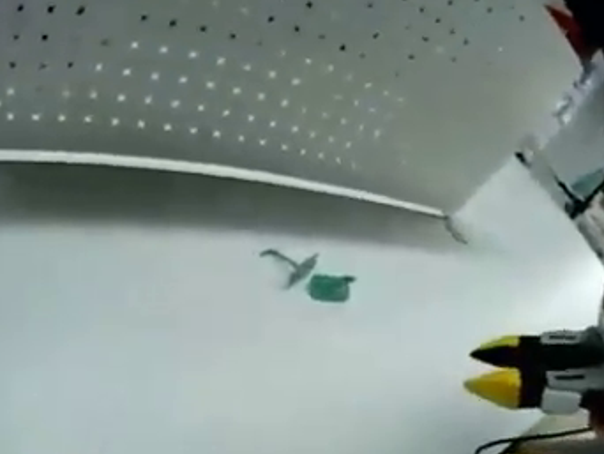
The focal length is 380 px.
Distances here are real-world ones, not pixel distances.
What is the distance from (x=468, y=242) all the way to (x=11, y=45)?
68.2 centimetres

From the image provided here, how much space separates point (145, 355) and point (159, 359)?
0.01m

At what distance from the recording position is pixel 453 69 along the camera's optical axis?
1.278ft

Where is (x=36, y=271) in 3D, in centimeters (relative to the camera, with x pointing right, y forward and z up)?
(-19.8, 22.9, -2.4)

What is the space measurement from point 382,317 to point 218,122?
0.834 feet

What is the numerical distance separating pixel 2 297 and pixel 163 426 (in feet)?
0.49

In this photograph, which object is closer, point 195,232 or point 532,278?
point 195,232

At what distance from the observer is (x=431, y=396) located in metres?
0.32

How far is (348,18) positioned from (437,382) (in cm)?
36.2

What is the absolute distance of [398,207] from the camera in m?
0.56

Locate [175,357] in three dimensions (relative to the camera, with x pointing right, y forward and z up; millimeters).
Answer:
(-88, 239, -89)

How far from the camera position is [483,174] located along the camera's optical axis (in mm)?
565

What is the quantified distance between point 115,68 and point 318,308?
281 millimetres

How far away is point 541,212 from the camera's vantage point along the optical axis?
47.05 inches

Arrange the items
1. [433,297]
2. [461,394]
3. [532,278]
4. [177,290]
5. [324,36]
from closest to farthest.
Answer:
[177,290] < [324,36] < [461,394] < [433,297] < [532,278]

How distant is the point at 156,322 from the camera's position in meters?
0.25

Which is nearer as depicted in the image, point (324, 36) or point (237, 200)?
point (324, 36)

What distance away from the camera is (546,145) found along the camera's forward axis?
4262mm

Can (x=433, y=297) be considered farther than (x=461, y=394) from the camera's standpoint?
Yes

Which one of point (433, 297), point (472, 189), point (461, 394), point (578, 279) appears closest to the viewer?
point (461, 394)

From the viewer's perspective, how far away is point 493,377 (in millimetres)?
252

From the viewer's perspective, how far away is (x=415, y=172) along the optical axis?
515 mm

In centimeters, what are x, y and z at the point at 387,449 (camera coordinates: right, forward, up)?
(7.2, 26.0, -17.7)
